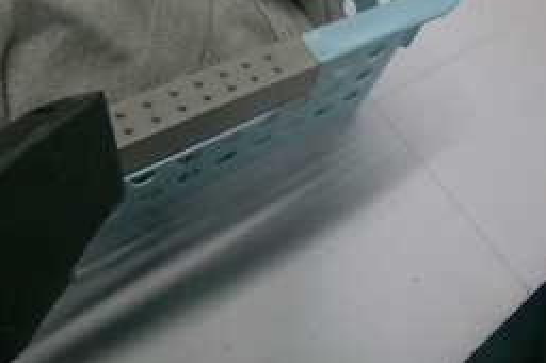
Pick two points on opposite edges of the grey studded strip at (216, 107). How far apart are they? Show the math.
Physical size: about 1.6 cm
Endpoints: (202, 71), (225, 131)
Apparent size = sqrt((225 - 202)^2 + (131 - 71)^2) = 64 px
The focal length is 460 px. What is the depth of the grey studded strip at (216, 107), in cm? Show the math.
Depth = focal length * physical size / apparent size = 460 * 1.6 / 64 = 11.5 cm
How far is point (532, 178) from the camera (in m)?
0.217
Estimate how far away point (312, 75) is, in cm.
12.2
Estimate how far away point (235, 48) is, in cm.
17.4
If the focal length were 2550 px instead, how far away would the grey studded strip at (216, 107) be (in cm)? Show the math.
Depth = focal length * physical size / apparent size = 2550 * 1.6 / 64 = 63.8 cm
